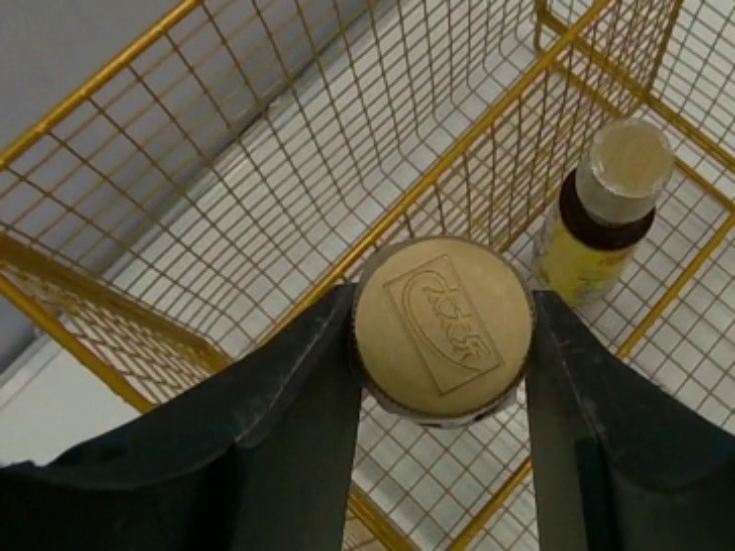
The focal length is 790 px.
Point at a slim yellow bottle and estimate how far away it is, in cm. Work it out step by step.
Pixel: (598, 223)
Opposite edges: (561, 190), (646, 232)
Apparent span = sqrt((646 - 561)**2 + (232 - 190)**2) = 95 px
Actual span ~ 3.4 cm
Distance = focal length * actual span / apparent span = 790 * 3.4 / 95 = 28.3 cm
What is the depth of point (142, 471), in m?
0.065
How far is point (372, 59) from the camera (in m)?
0.501
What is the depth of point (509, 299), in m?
0.126
